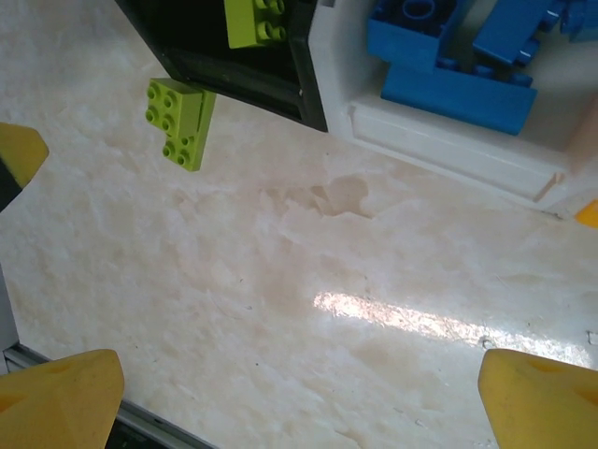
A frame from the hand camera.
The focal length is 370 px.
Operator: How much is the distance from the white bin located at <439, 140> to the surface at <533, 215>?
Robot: 0.074 meters.
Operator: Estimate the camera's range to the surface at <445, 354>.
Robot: 0.235 meters.
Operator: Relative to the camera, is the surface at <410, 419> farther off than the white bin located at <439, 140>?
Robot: Yes.
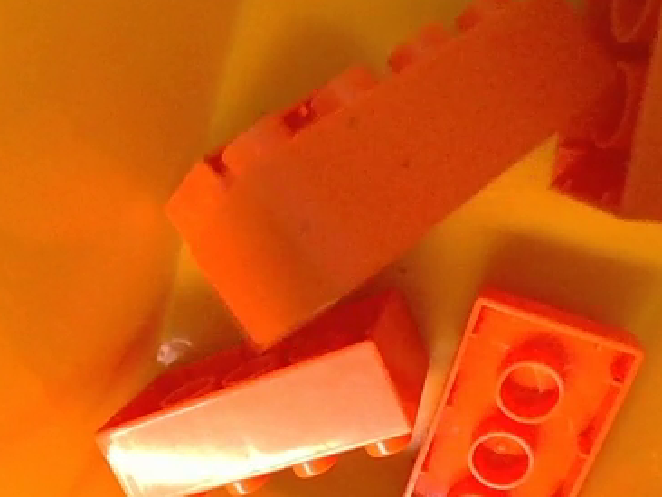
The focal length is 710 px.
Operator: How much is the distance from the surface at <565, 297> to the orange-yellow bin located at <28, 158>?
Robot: 0.101 meters.
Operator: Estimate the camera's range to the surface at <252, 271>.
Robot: 0.113 meters.
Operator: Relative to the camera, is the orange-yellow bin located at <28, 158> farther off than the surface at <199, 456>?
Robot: No.
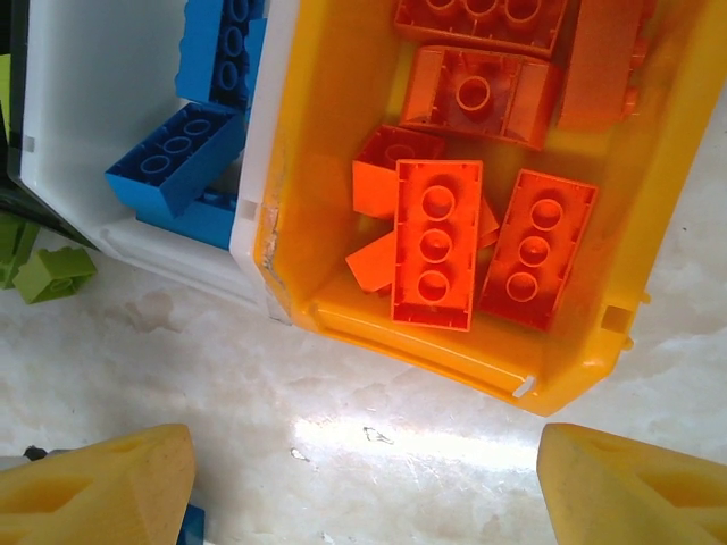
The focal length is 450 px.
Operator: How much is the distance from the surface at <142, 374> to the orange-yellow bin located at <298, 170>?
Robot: 0.216 meters.
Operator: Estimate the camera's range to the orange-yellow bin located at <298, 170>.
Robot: 0.154 meters.
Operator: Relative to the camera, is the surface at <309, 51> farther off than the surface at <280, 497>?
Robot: No.
